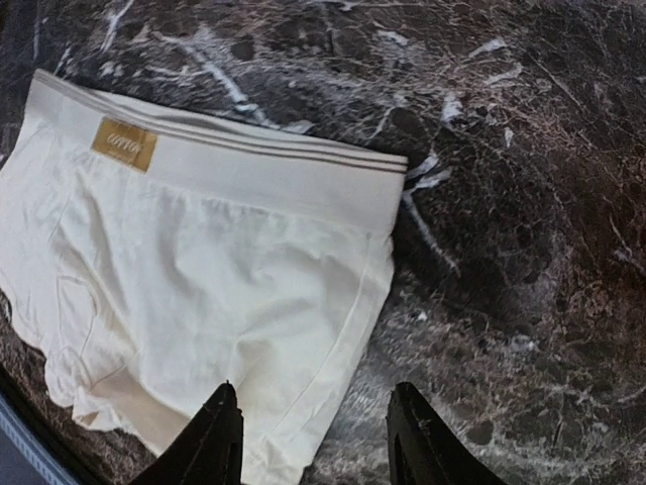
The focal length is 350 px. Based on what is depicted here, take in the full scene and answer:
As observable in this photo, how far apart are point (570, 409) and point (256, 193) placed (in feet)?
0.69

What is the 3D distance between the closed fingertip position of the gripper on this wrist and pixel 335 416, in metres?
0.09

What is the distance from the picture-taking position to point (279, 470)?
177mm

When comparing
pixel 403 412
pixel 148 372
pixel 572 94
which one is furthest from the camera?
pixel 148 372

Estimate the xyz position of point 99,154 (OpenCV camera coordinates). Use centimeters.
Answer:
(-14.1, -5.8, 19.3)

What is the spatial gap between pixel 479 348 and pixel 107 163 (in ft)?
0.79

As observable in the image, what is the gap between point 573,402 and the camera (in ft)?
0.46

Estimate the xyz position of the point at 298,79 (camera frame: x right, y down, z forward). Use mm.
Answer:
(-8, -83, 163)

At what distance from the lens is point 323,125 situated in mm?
162

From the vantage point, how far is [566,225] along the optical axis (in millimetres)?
137

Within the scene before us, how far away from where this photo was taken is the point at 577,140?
0.13 metres

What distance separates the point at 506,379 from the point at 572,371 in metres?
0.04

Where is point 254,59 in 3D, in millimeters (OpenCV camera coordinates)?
(-32, -99, 167)

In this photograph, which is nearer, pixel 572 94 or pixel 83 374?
pixel 572 94

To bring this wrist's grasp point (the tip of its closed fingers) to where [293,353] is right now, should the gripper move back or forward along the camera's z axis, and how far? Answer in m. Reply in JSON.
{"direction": "forward", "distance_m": 0.071}

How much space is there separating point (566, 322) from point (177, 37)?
27.4 cm

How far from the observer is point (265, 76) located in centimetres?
16.7

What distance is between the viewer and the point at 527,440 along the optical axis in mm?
146

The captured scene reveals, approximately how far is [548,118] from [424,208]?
0.263 feet

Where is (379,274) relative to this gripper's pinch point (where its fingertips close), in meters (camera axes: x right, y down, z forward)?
(0.029, -0.037, 0.062)

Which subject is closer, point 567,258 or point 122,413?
point 567,258

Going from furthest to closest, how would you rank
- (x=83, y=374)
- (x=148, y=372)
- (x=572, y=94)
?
(x=83, y=374), (x=148, y=372), (x=572, y=94)

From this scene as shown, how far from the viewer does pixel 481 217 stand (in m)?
0.15

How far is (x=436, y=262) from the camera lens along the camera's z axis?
154 mm

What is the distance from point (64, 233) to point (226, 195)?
0.15 m

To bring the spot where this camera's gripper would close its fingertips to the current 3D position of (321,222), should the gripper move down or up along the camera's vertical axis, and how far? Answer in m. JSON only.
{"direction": "up", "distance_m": 0.061}

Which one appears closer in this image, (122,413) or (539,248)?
(539,248)
